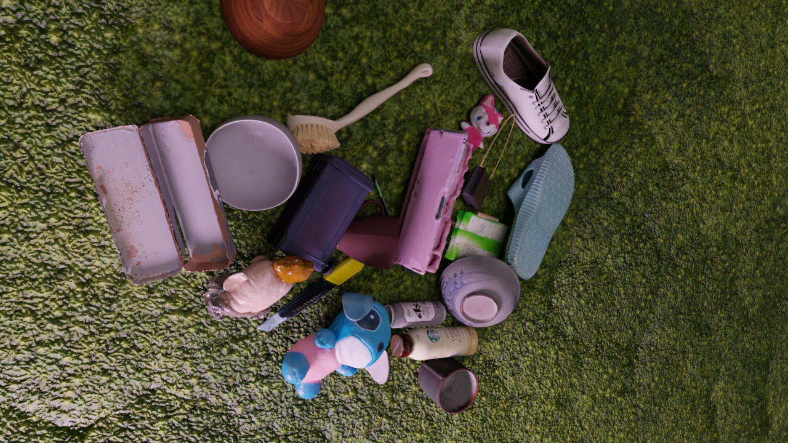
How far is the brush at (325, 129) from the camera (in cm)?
86.6
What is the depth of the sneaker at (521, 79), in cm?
97.4
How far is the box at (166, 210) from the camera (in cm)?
75.4
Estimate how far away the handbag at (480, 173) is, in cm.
99.0
